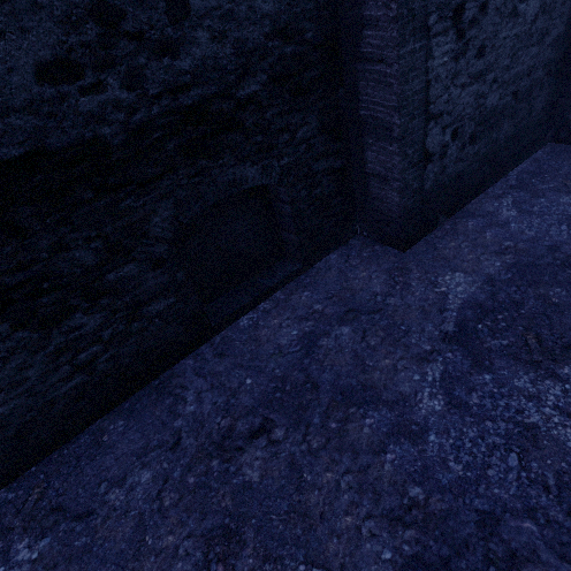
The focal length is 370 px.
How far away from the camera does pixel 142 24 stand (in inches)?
108

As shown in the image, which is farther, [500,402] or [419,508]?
[500,402]

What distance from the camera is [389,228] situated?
4.78m

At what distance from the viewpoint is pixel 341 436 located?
309 cm

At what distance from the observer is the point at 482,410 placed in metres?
2.96

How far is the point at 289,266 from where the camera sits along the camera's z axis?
16.1ft

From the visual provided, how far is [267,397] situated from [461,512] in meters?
1.84

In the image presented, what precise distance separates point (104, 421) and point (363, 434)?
2.58 meters

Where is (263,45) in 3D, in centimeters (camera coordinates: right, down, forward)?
(-19, -217, 337)

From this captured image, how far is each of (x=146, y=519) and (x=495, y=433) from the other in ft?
9.29

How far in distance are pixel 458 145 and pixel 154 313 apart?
4.18m

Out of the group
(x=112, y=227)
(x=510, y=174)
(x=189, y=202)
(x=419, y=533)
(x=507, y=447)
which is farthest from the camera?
(x=510, y=174)

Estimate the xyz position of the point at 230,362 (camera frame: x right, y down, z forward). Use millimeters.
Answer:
(-578, 829, 4042)

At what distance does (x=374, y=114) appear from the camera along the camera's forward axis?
13.1ft

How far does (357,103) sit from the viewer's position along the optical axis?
4.13m

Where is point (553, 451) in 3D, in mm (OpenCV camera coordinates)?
(1997, 1239, 2598)

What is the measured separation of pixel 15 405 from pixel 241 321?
2.20 m

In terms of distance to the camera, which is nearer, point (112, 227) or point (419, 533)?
point (419, 533)

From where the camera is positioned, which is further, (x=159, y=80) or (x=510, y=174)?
(x=510, y=174)

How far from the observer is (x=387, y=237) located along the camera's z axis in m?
4.92

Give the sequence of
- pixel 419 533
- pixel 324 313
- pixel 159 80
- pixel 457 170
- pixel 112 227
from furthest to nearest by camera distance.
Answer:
pixel 457 170 > pixel 324 313 > pixel 112 227 > pixel 159 80 > pixel 419 533

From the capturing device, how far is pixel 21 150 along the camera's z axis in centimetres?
262

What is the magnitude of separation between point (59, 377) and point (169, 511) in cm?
153
